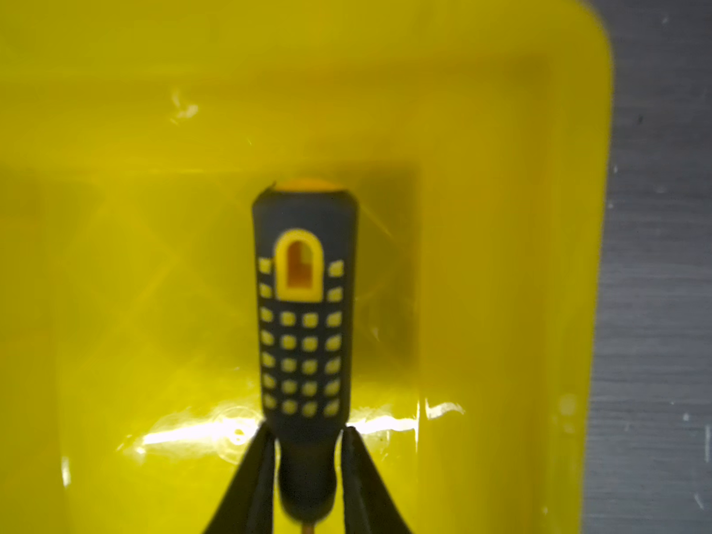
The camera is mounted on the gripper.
Prompt: How far from the camera would you say the slim screwdriver near x=303, y=333 is? No need to be exact.
Response: 7 centimeters

Prompt: Is the spot at pixel x=640, y=265 more distant from the camera than 5 centimeters? (Y/N)
Response: Y

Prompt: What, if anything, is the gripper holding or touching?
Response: A tool with a black and yellow handle

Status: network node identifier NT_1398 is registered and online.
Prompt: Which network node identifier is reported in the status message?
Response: The reported network node identifier is NT_1398.

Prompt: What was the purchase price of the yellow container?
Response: The purchase price of the yellow container cannot be determined from the photo.

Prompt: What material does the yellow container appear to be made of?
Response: The yellow container appears to be made of glossy plastic.

